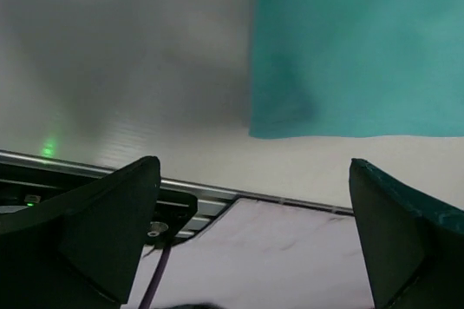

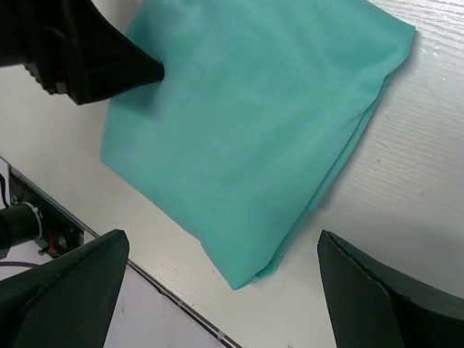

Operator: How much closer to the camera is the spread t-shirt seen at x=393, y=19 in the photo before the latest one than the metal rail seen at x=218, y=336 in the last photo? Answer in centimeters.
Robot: 26.6 centimeters
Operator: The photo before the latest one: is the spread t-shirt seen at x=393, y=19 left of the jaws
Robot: no
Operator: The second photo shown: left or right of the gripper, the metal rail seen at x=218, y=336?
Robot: left
